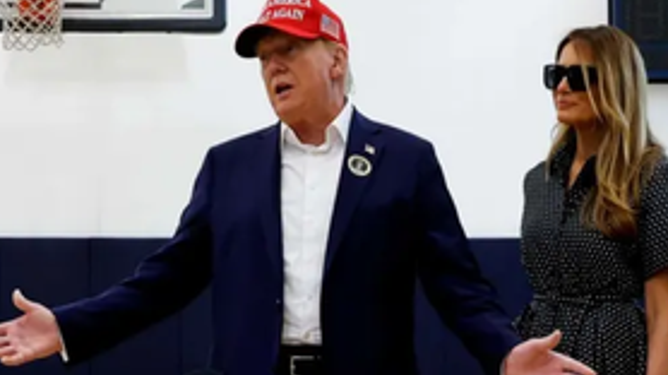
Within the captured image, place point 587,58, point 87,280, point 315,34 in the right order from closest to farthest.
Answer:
point 315,34, point 587,58, point 87,280

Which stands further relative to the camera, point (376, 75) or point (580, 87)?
point (376, 75)

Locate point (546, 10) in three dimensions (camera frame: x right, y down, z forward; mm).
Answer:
(1204, -999, 6062)

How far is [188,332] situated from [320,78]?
401 cm

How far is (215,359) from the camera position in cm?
198

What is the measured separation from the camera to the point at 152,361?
19.1ft

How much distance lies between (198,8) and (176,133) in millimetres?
820

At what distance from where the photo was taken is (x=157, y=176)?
592 centimetres

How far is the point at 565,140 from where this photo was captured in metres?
2.63

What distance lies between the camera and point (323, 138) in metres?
2.08

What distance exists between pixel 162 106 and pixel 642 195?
153 inches

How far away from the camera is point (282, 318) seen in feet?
6.32

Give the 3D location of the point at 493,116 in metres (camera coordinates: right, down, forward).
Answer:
(0.90, -0.40, 6.04)

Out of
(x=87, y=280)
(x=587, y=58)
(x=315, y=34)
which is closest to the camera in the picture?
(x=315, y=34)

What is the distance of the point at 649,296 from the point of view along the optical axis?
2.46 metres

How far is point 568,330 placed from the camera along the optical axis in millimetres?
2464

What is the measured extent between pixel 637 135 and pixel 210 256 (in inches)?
40.5

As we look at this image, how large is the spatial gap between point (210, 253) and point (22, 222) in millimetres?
3988

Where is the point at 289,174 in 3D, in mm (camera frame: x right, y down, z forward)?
(-85, -25, 2066)

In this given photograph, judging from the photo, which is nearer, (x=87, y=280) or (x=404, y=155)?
(x=404, y=155)

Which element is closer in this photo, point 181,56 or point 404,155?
point 404,155

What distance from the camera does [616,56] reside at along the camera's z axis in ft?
8.07

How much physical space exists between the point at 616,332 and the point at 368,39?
3801mm
